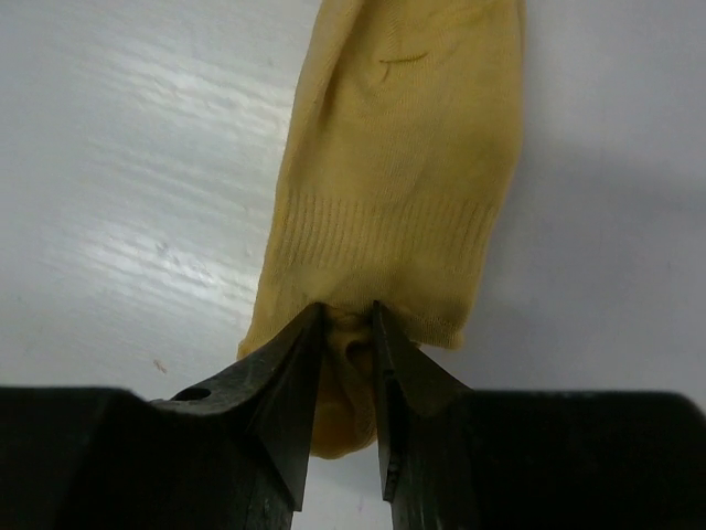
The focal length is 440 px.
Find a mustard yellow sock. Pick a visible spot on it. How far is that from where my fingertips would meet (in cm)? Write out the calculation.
Where the fingertips would meet: pixel (346, 316), depth ≈ 14.9 cm
Mustard yellow sock: pixel (405, 138), depth ≈ 12.7 cm
Ahead = object depth - fingertip depth = 12.7 - 14.9 = -2.2 cm
Right of the fingertips ≈ 1.8 cm
Down from the fingertips ≈ -5.5 cm
Distance = √(ahead² + right² + down²) = √((-2.2)² + 1.8² + (-5.5)²) = 6.2 cm
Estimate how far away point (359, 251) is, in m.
0.133
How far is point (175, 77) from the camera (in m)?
0.137
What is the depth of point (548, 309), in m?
0.149
